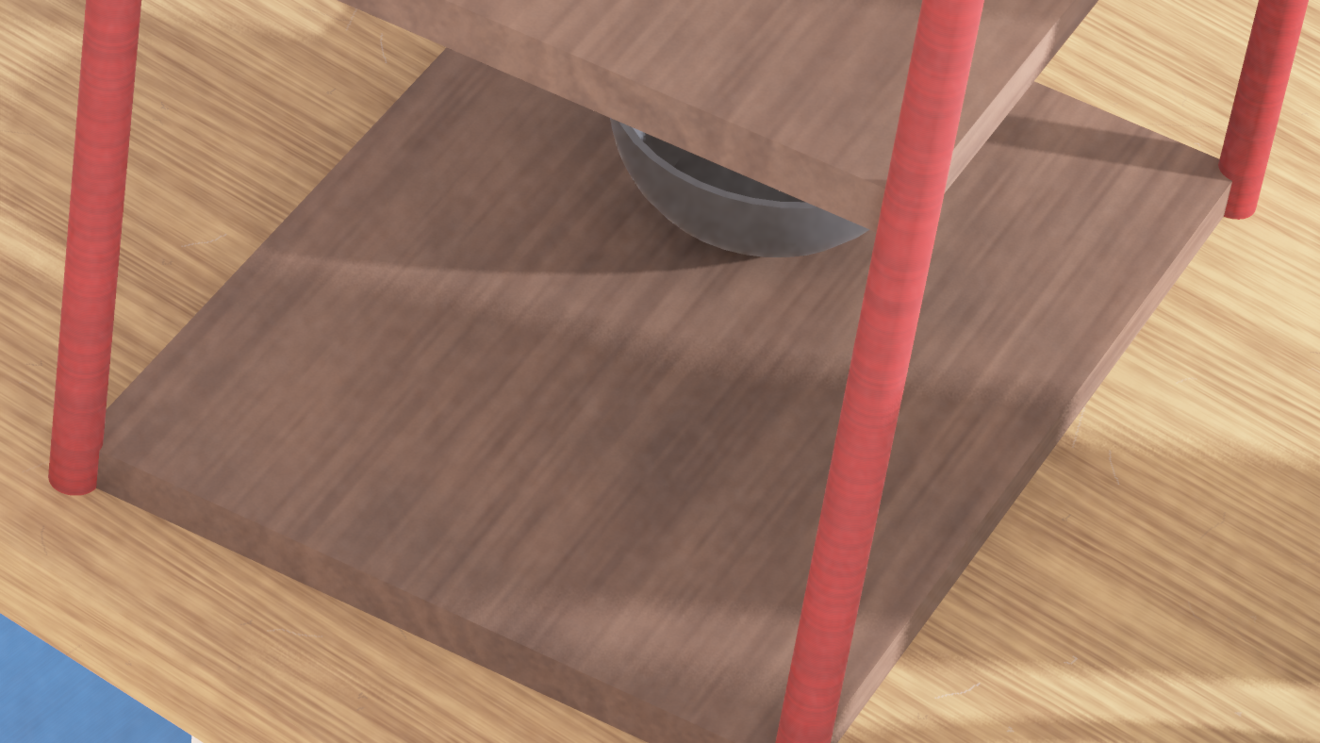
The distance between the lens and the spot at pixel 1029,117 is 2.0 meters.
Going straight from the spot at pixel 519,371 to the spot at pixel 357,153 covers 0.1 meters.
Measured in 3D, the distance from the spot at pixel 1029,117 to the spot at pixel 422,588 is 0.3 meters.
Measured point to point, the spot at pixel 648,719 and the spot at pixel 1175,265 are 0.3 meters apart.
